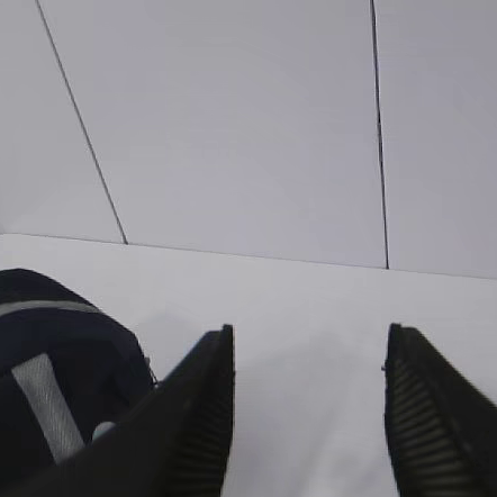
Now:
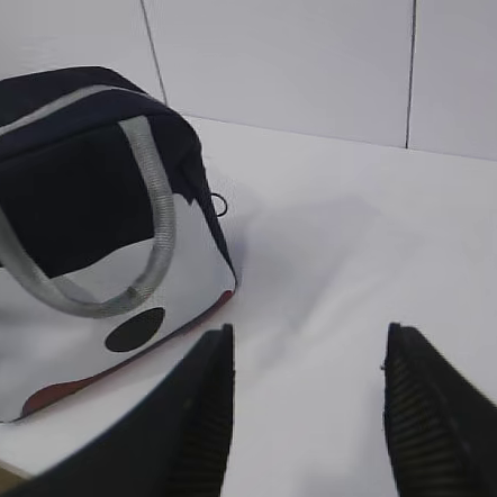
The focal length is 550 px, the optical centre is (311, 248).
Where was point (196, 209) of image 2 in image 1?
hidden
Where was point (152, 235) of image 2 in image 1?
hidden
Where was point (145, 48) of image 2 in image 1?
[97, 185]
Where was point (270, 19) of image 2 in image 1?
[224, 150]
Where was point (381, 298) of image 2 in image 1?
[376, 495]
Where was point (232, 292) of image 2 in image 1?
out of view
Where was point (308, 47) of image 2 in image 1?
[268, 175]
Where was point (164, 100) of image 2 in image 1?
[123, 234]
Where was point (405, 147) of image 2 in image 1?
[386, 268]
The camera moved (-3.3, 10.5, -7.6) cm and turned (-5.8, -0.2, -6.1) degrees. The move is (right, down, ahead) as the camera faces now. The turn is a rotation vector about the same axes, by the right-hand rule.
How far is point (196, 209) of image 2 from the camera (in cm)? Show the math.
Same point in image 1: hidden, so can't triangulate
Depth by eye ≈ 48.2 cm
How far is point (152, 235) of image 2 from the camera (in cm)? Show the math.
Same point in image 1: hidden, so can't triangulate
Depth by eye ≈ 42.1 cm
